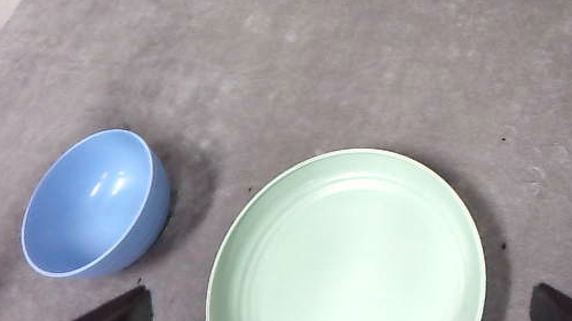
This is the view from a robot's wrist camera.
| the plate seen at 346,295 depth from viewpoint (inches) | 14 |
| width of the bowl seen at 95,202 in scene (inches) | 5 |
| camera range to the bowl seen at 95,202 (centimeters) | 49 |
